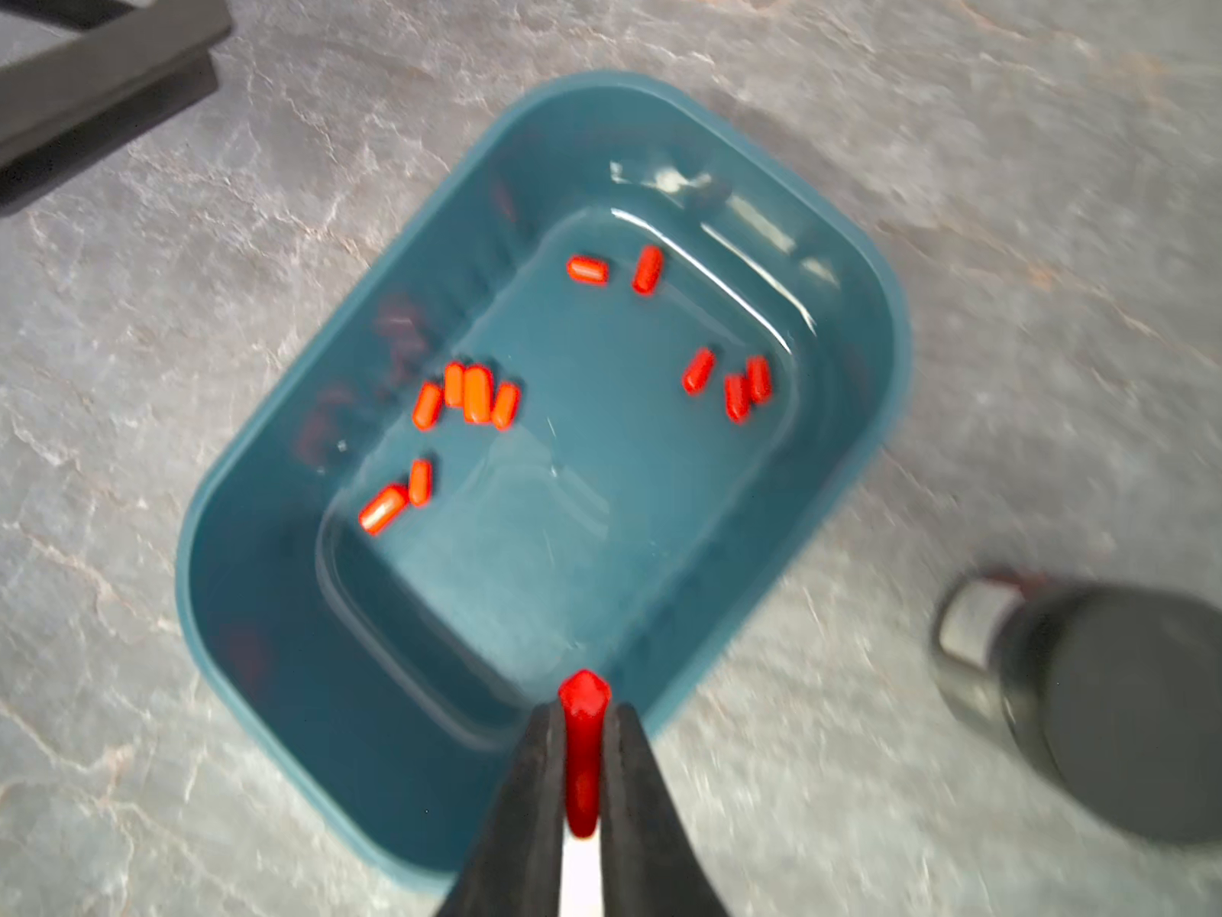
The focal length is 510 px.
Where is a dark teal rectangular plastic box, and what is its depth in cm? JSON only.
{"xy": [611, 526], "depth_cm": 22.4}
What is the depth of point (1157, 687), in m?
0.150
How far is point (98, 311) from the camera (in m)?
0.261
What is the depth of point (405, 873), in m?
0.155
